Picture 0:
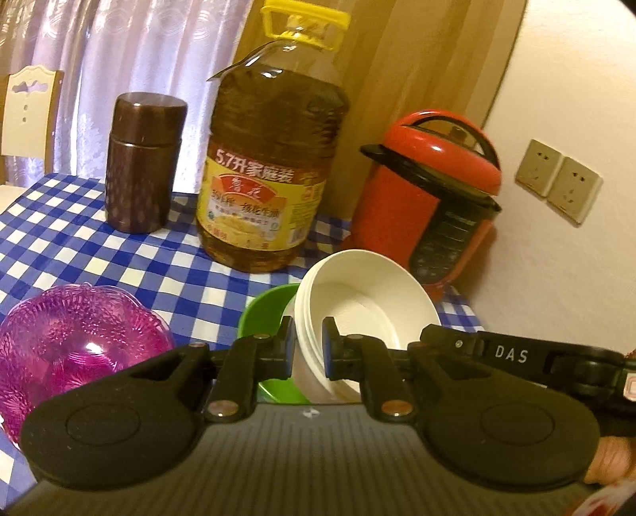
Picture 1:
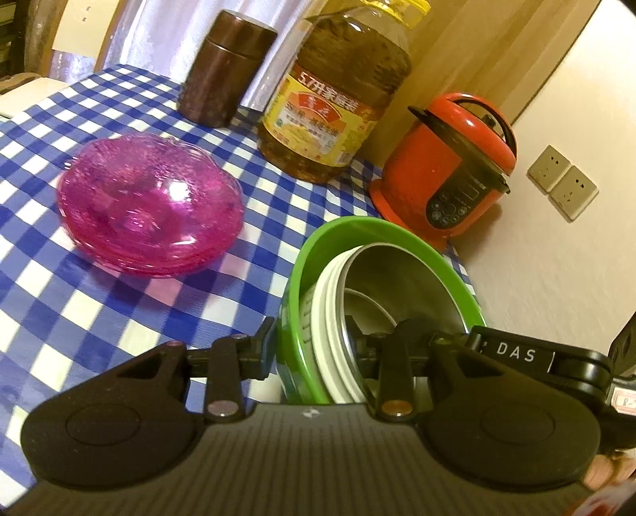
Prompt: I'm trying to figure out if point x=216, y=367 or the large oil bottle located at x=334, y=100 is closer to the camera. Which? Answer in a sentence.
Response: Between point x=216, y=367 and the large oil bottle located at x=334, y=100, the lens is nearest to point x=216, y=367.

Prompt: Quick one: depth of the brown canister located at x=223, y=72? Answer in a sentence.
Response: In this image, the depth of the brown canister located at x=223, y=72 is roughly 39.2 centimetres.

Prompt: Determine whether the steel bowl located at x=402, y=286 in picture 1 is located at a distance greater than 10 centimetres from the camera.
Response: yes

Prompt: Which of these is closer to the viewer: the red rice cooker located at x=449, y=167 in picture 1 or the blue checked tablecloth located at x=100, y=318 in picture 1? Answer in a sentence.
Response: Comparing how far the red rice cooker located at x=449, y=167 in picture 1 and the blue checked tablecloth located at x=100, y=318 in picture 1 are from the camera, the nearer is the blue checked tablecloth.

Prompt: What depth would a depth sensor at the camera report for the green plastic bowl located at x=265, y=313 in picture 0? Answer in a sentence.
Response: Measured from the camera, the green plastic bowl located at x=265, y=313 in picture 0 is 26.7 centimetres away.

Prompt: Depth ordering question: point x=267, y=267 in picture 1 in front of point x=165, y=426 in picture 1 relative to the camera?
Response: no

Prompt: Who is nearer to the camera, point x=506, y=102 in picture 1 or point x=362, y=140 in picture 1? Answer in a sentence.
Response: Out of point x=506, y=102 in picture 1 and point x=362, y=140 in picture 1, closest to the camera is point x=362, y=140 in picture 1.

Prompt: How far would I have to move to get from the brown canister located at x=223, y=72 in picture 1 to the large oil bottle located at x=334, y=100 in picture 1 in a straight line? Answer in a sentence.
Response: The vector from the brown canister located at x=223, y=72 in picture 1 to the large oil bottle located at x=334, y=100 in picture 1 has a length of 18.7 centimetres.

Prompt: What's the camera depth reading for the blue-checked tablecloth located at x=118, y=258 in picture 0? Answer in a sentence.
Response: From the lens, the blue-checked tablecloth located at x=118, y=258 in picture 0 is about 33.5 centimetres away.

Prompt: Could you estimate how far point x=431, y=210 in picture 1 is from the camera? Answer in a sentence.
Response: Point x=431, y=210 in picture 1 lies at roughly 46.4 centimetres from the camera.

